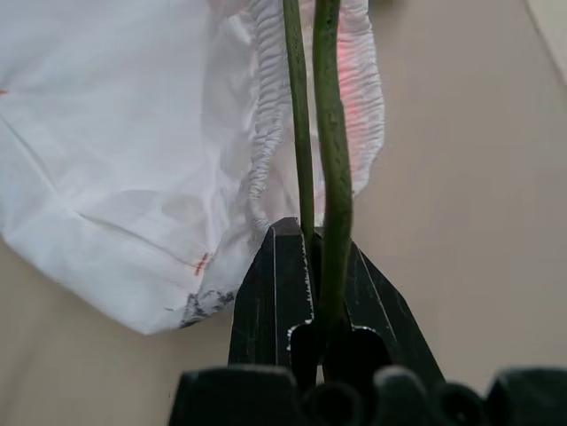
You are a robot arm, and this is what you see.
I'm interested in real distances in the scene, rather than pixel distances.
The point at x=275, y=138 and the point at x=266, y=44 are 3 centimeters apart.
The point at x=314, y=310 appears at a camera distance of 6 centimeters.
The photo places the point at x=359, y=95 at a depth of 11 centimeters.
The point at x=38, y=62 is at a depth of 18 centimeters.
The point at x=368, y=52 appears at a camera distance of 11 centimeters.
